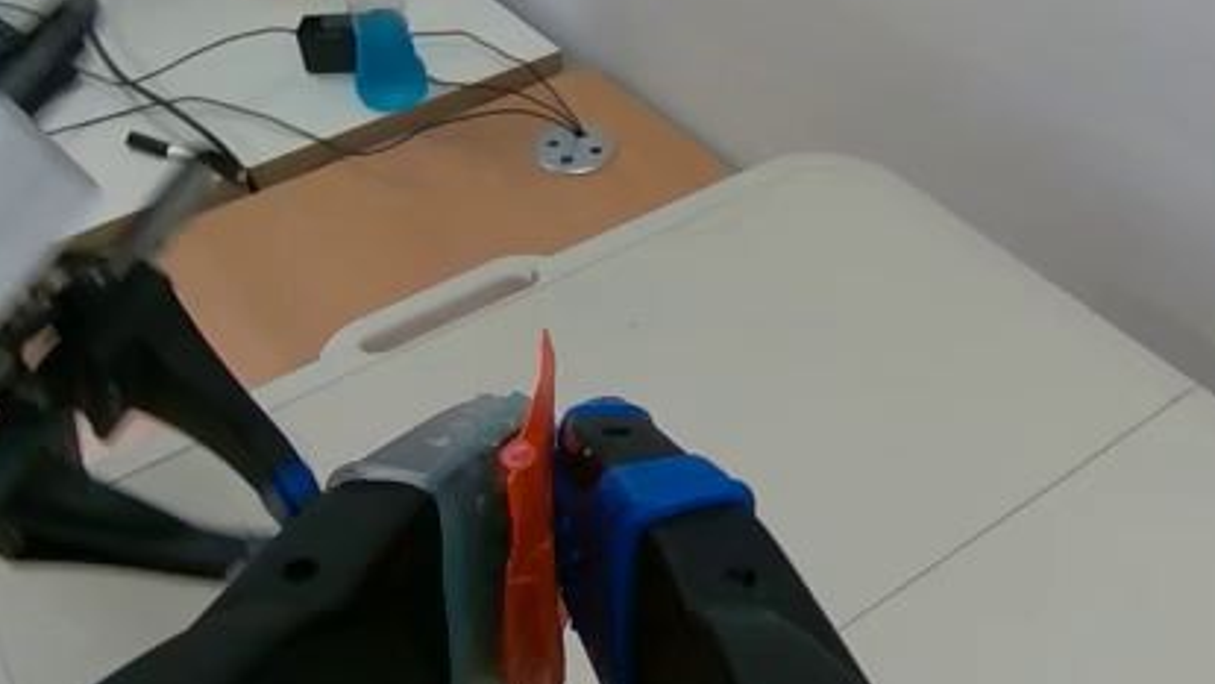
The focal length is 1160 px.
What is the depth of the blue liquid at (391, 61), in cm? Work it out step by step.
True size ≈ 9.2 cm
Opposite edges: (391, 10), (391, 110)
Size in pixels = 110 − 10 = 100 px
Distance from the camera = focal length × true size ÷ size in pixels = 1160 × 9.2 ÷ 100 = 106.7 cm
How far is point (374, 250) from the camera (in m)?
0.98
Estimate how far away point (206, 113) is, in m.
1.10
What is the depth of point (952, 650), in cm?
48.1
